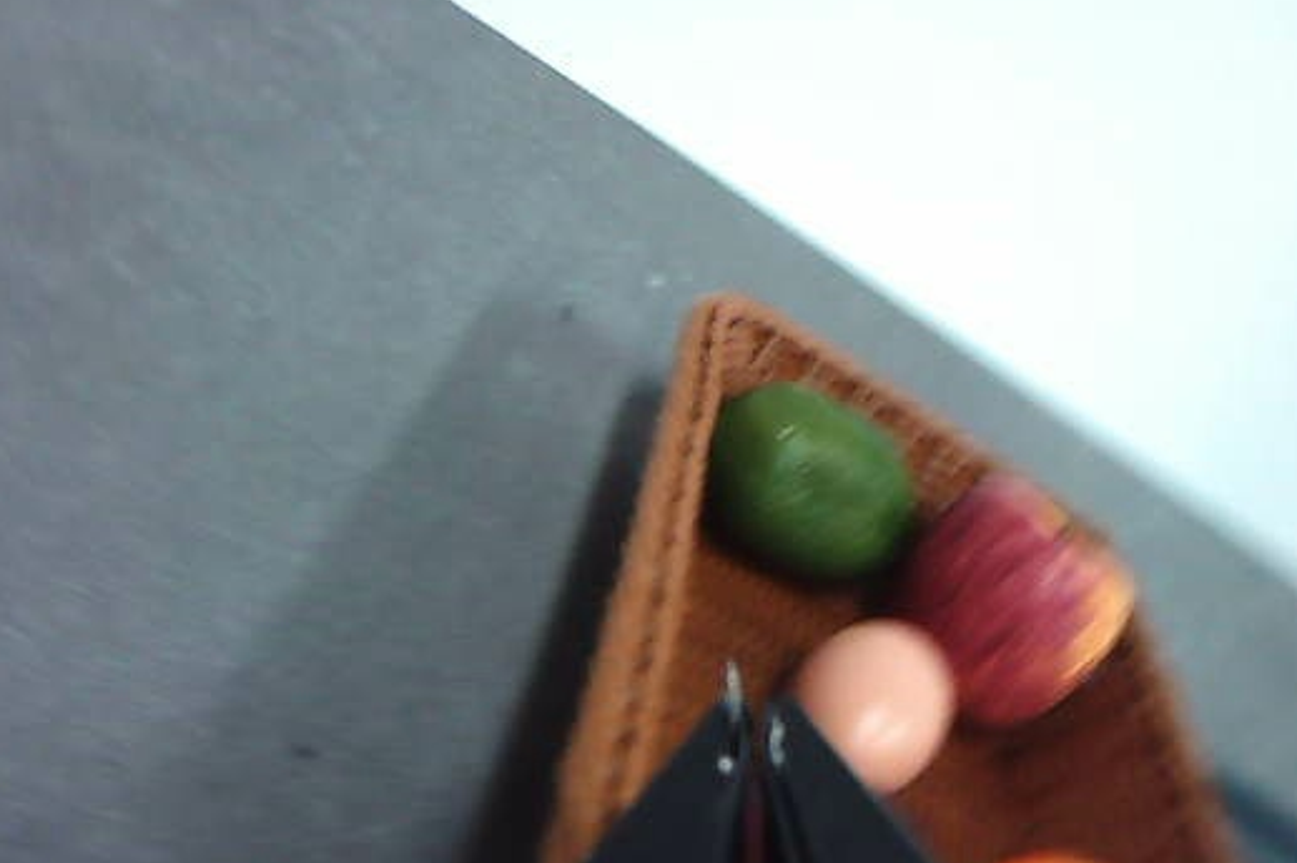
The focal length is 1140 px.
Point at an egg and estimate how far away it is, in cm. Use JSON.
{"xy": [874, 686], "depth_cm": 30.3}
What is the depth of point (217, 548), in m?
0.271
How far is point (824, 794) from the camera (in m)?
0.102
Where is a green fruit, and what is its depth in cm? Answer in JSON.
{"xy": [814, 492], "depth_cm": 35.7}
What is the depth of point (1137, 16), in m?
0.682
